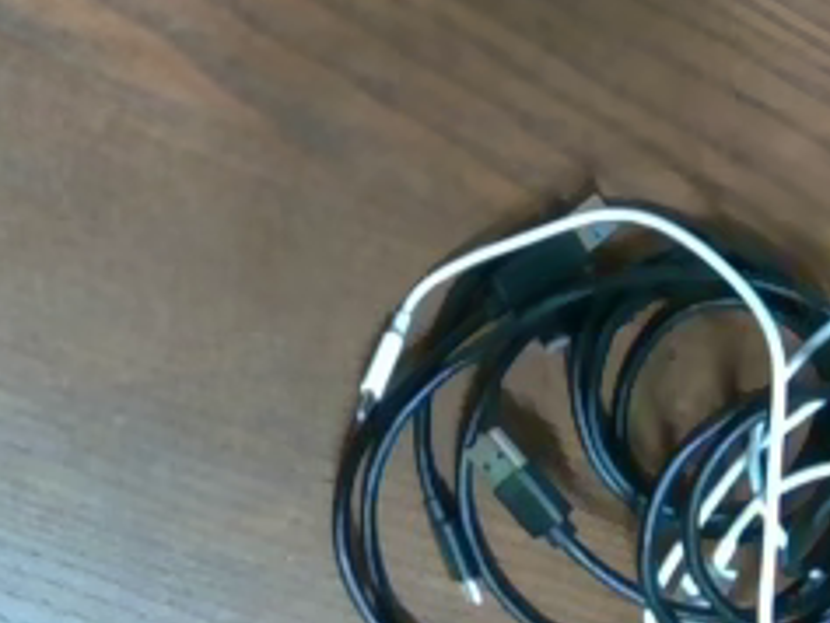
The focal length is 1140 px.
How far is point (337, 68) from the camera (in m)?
0.303
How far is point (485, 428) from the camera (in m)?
0.319
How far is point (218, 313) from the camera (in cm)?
29.9
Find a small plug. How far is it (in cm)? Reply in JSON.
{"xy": [520, 484], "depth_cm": 31.9}
